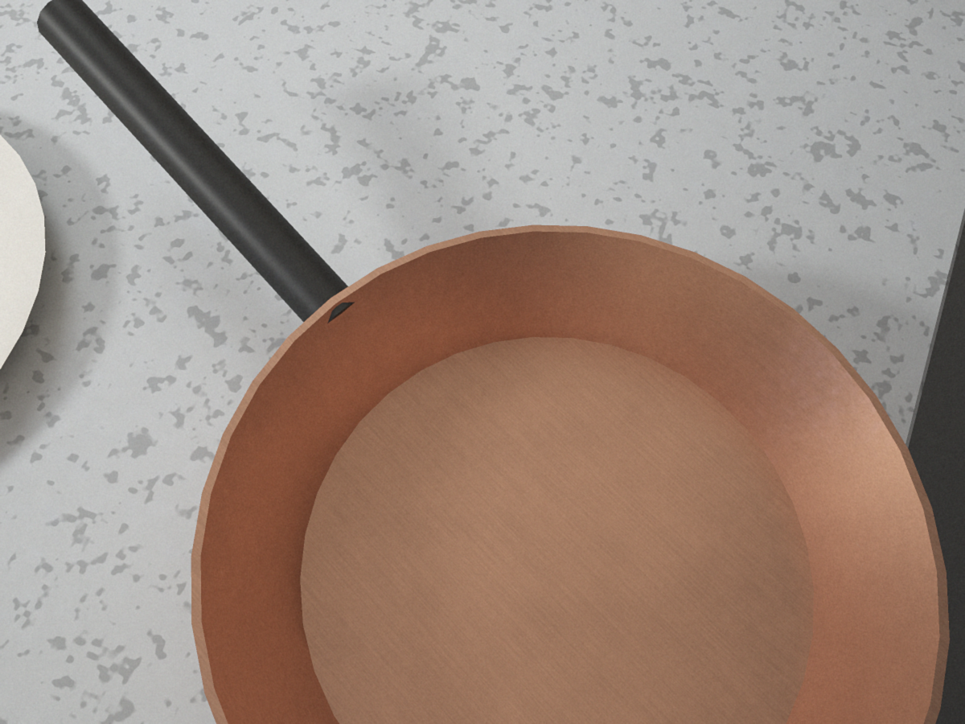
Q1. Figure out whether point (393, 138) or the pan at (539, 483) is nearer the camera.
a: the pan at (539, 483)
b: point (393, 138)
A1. a: the pan at (539, 483)

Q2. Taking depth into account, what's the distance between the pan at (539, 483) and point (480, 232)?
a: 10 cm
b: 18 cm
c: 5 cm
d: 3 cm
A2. a: 10 cm

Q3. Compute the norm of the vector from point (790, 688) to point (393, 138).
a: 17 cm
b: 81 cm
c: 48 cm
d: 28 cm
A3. d: 28 cm

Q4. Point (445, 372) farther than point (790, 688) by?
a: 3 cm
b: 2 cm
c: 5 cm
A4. c: 5 cm

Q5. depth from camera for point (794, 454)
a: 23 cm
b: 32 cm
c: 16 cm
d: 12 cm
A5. b: 32 cm

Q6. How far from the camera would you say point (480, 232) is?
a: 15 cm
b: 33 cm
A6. b: 33 cm

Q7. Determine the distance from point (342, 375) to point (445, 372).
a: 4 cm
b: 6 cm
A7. a: 4 cm

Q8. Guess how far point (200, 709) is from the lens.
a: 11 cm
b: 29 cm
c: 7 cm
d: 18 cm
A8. b: 29 cm

